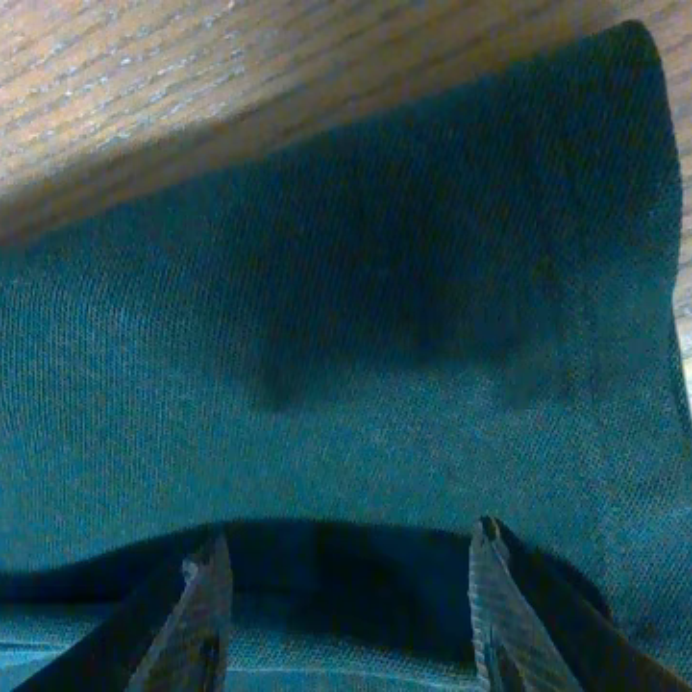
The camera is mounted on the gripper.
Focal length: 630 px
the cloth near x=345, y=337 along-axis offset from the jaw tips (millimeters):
40
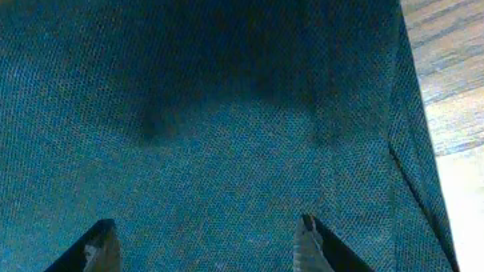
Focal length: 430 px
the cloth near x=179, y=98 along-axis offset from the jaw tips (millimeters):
40
